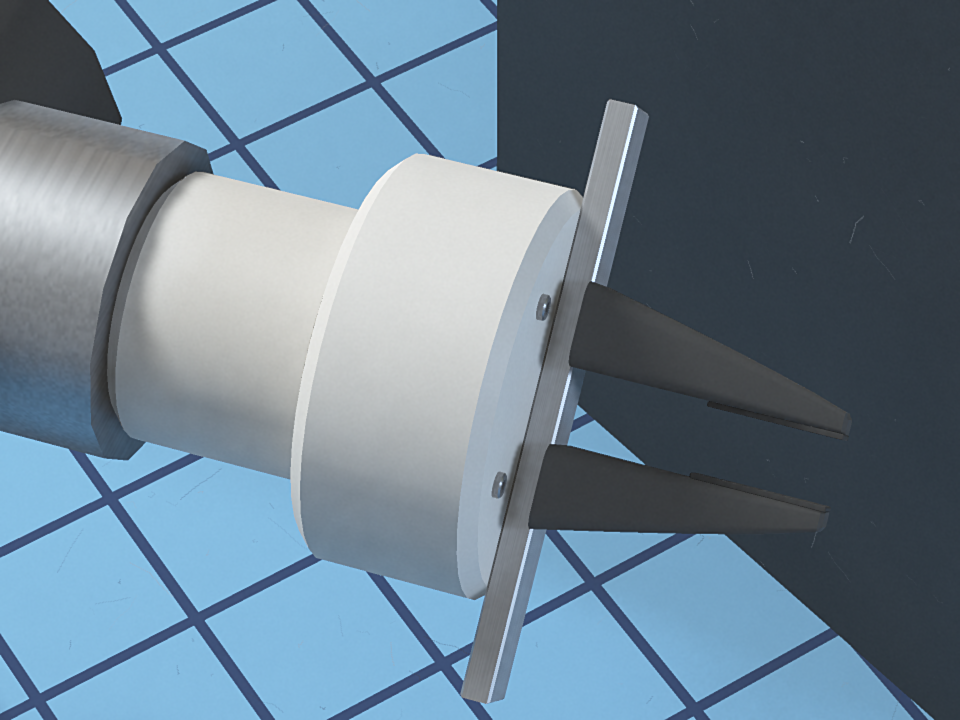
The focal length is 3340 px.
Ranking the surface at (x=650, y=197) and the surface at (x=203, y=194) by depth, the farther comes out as the surface at (x=650, y=197).
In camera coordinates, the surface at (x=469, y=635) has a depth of nine hundred fifteen millimetres.
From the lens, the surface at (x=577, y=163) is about eight hundred eighty-nine millimetres away.
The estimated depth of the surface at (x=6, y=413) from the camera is six hundred forty-eight millimetres.
